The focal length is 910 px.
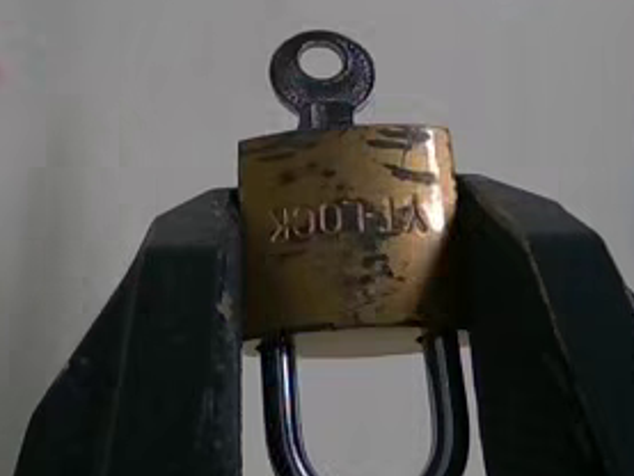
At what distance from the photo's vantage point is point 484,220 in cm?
8.7

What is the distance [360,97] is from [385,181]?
1.5 centimetres

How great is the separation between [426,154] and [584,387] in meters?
0.033

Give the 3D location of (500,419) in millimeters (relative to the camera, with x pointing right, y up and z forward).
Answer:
(16, -15, 82)

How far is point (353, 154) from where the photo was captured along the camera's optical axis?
91mm

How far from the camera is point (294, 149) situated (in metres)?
0.092

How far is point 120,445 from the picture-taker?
0.064m

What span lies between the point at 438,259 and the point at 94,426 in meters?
0.039

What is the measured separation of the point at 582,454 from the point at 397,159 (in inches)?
1.42

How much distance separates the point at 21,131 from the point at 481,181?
9.3cm

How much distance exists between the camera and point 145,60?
0.600 ft

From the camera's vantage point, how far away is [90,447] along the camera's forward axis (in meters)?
0.065

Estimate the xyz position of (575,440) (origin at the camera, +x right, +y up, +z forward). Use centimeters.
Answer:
(1.8, -1.4, 6.7)

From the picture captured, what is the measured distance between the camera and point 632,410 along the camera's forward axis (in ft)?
0.215

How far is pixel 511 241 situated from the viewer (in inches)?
3.14

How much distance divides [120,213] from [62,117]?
22 millimetres

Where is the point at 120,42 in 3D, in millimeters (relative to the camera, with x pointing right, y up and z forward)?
(-39, 40, 177)

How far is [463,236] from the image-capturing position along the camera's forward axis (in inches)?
3.67

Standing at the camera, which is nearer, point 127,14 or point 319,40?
point 319,40
